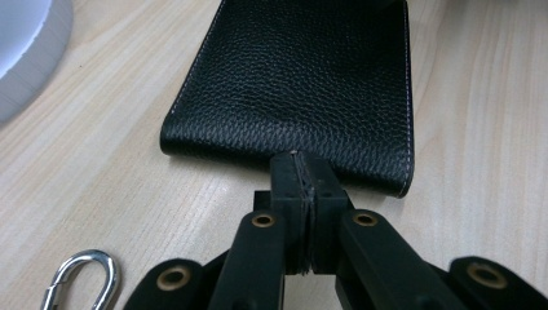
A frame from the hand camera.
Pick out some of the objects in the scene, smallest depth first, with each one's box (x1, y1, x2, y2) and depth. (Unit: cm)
1. silver metal carabiner: [41, 249, 119, 310]; 9.9 cm
2. black leather wallet: [160, 0, 414, 196]; 12.2 cm
3. white round container: [0, 0, 72, 123]; 13.3 cm

